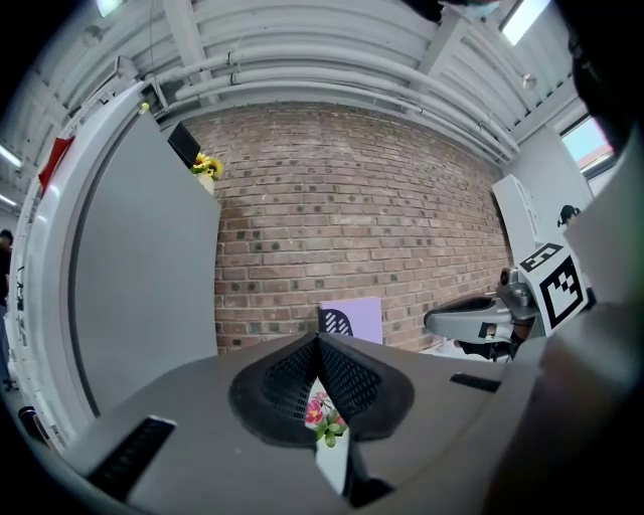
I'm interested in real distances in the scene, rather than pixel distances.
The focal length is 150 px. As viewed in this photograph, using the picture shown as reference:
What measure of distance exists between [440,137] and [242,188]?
192.3 centimetres

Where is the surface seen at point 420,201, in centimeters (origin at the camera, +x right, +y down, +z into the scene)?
(62.3, -35.0, 82.8)

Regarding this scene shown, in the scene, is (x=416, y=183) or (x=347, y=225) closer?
(x=347, y=225)

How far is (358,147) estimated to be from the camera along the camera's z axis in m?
0.854

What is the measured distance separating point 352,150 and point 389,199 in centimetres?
40.4

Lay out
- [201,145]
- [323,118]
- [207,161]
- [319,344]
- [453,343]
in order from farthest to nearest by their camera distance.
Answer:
[323,118] > [201,145] > [453,343] > [207,161] > [319,344]

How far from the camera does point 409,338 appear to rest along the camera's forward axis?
2.152ft

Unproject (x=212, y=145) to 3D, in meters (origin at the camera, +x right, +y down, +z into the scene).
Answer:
(-0.715, -0.740, 0.738)

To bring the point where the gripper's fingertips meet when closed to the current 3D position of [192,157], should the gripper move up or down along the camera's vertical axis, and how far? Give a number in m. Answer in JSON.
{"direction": "up", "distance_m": 0.369}

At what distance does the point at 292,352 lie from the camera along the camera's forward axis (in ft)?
0.237

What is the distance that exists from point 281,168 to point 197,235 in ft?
1.830

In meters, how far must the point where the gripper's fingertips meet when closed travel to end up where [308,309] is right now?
0.552

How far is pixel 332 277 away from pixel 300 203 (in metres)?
0.388

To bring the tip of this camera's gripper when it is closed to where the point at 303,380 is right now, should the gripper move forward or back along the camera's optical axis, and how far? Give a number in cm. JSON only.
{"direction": "back", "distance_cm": 3.1}

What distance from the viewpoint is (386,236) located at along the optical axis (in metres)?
0.744

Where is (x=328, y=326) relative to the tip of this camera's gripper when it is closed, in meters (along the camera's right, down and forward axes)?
(0.019, 0.208, 0.430)

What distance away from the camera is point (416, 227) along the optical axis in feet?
2.569

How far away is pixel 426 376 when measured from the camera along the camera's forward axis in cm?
4.3

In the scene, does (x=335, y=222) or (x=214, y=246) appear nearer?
(x=214, y=246)

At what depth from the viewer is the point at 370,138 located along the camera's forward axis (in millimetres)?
893

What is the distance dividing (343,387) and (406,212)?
36.59 inches

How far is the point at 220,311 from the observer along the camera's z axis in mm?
580

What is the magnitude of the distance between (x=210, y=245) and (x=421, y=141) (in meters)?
1.697

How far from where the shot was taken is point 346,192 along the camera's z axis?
2.510 ft

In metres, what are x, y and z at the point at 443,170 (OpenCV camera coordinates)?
(1.004, -0.715, 0.950)

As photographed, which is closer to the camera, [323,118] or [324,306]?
[324,306]

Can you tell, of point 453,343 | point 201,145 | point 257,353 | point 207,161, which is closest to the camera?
point 257,353
